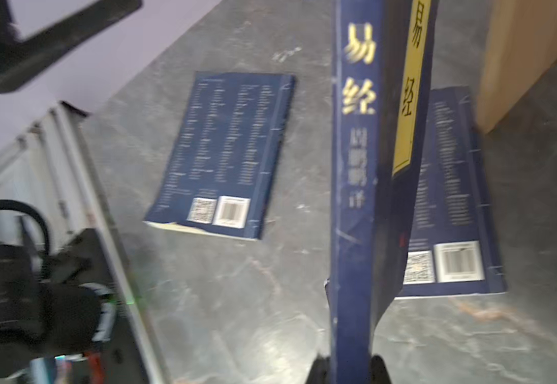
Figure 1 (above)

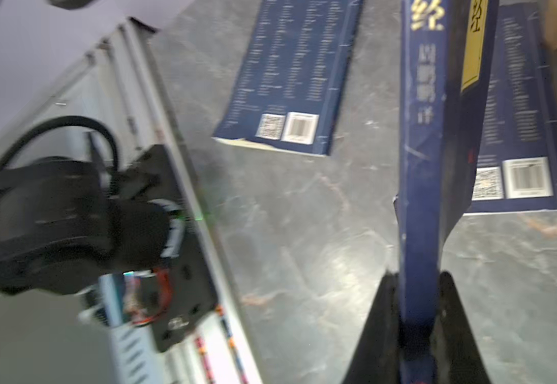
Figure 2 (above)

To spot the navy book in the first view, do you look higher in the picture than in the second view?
No
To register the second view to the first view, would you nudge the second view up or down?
Down
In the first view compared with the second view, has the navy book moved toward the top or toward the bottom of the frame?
Toward the bottom
